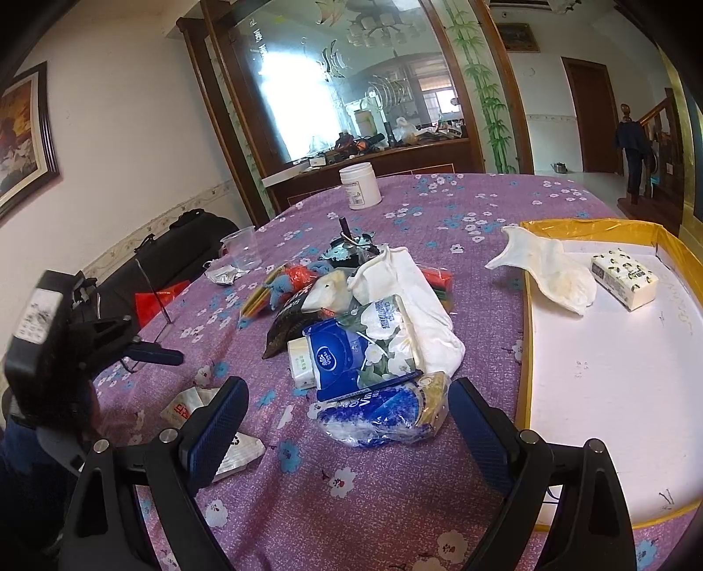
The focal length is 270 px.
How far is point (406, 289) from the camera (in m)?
0.214
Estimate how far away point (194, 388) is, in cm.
20.5
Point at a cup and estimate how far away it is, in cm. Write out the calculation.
Position in the image: (240, 244)
Edge pixels: (229, 257), (257, 244)
Size in the image = √((257 − 229)² + (257 − 244)²) = 31 px
Actual size ≈ 6.2 cm
Depth = focal length × actual size ÷ size in the image = 270 × 6.2 ÷ 31 = 54.0 cm
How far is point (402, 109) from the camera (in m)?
1.111
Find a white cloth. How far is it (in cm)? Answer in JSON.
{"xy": [391, 272], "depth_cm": 21.7}
